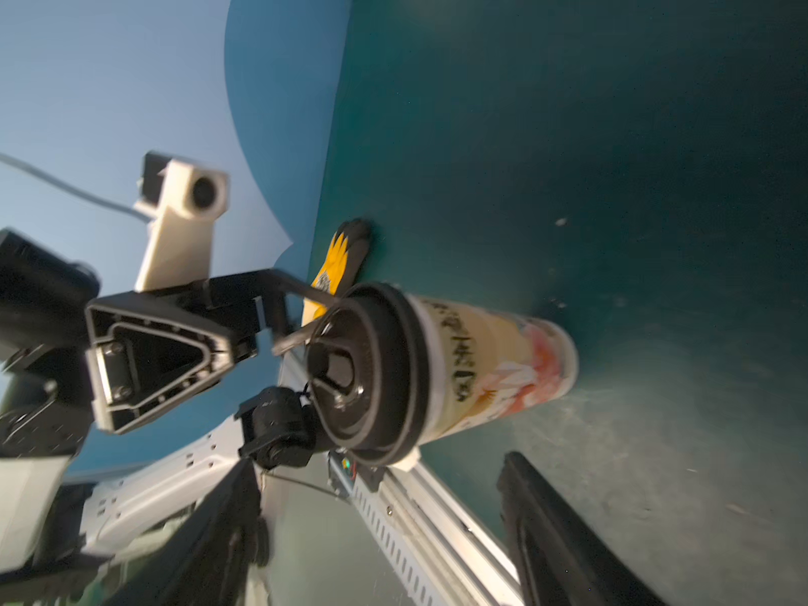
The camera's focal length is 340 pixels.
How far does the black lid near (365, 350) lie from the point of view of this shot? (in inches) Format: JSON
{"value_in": 6.5}
